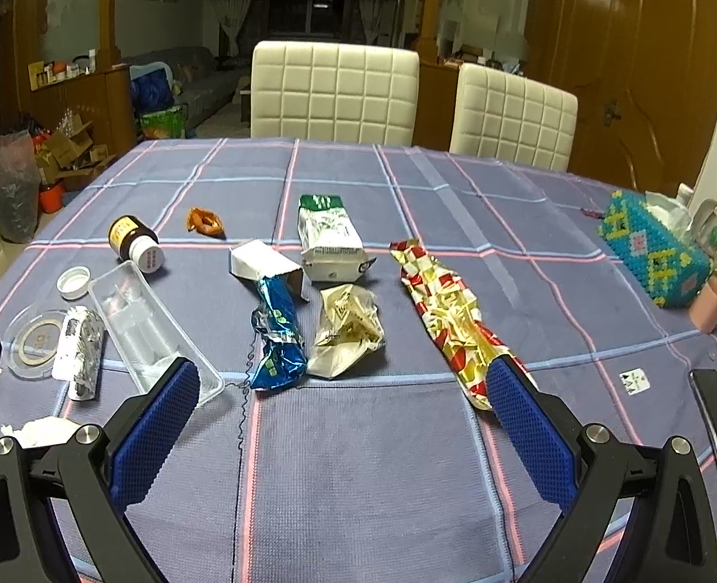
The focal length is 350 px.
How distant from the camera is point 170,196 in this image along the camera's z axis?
0.426 metres

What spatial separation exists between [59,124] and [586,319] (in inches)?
110.65

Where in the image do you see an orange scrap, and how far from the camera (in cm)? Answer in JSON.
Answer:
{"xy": [205, 221], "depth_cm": 37.6}

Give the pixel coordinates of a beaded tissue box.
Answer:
[652,249]

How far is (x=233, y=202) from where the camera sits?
16.74 inches

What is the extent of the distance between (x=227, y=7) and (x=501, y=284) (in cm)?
635.5

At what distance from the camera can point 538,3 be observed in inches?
57.75

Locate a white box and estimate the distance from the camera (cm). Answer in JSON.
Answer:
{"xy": [267, 266], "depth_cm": 28.2}

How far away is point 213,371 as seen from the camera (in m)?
0.223

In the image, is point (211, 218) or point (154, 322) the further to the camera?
point (211, 218)

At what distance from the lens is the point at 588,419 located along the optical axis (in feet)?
0.767

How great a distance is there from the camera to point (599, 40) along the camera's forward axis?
3.704ft

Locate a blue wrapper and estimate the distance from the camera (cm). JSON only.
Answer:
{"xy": [279, 339], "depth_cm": 23.8}

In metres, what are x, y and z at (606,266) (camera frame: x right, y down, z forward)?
(0.360, -0.029, 0.412)

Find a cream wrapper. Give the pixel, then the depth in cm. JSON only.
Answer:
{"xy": [349, 336], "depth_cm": 25.2}

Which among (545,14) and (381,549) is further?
(545,14)

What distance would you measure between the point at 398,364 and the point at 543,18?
2460 millimetres

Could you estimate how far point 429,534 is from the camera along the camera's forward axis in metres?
0.169

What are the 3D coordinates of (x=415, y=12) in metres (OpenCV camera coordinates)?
(0.828, -3.734, 3.567)

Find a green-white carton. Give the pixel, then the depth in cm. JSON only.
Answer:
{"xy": [329, 237], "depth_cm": 32.1}

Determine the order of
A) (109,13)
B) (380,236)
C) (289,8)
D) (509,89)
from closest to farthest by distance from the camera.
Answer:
1. (380,236)
2. (509,89)
3. (109,13)
4. (289,8)

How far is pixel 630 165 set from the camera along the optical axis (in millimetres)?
1174

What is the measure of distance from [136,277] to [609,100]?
1970 millimetres
